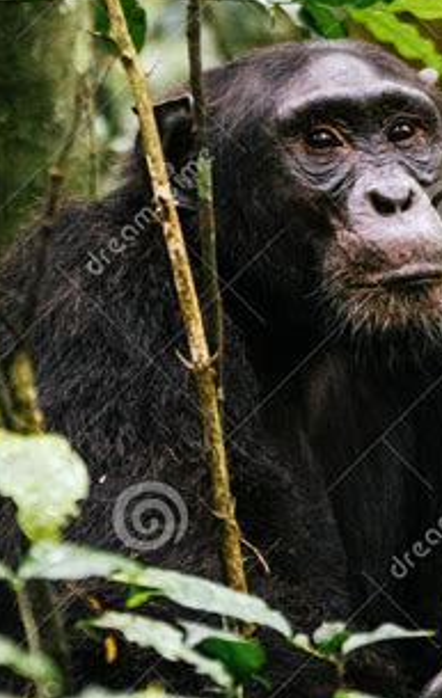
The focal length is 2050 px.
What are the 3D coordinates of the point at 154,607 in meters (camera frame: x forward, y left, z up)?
(5.14, 0.17, -0.65)

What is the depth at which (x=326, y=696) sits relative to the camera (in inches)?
202

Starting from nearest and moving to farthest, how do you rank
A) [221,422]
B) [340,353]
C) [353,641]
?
[353,641] → [221,422] → [340,353]

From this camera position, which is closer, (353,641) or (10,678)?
(353,641)

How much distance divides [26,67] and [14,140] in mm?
224

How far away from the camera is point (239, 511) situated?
533cm

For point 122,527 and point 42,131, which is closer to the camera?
point 122,527

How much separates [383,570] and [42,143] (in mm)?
1666

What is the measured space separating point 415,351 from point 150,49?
3.71 meters

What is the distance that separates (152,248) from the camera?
5.62 metres

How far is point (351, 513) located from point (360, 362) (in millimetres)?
459

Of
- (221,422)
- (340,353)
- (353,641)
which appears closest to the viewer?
(353,641)

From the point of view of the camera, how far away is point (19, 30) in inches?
245

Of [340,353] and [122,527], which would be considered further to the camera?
[340,353]

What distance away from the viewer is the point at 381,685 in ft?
17.6

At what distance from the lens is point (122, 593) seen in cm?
512

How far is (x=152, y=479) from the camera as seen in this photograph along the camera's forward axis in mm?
5240

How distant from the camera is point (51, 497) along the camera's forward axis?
10.4 feet

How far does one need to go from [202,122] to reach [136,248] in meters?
1.01

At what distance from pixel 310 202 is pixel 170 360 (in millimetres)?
774

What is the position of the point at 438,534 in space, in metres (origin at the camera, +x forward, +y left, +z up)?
(6.11, -0.65, -0.55)

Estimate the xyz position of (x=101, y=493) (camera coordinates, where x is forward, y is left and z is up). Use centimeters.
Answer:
(520, 30, -37)

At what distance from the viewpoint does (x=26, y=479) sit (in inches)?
125
